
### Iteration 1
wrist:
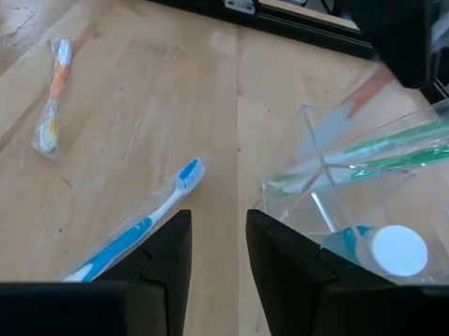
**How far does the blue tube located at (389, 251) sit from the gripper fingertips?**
8.5 centimeters


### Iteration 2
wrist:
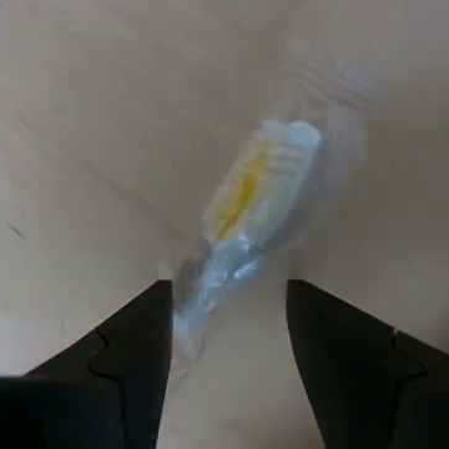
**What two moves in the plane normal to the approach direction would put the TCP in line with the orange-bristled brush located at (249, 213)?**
right by 0.5 centimeters / up by 2.2 centimeters


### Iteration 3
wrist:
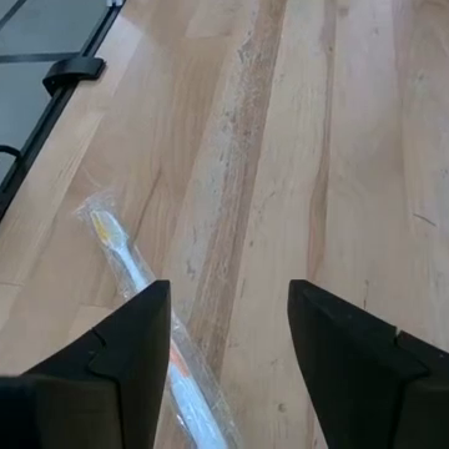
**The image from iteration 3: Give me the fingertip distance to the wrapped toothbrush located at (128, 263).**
15.0 centimeters

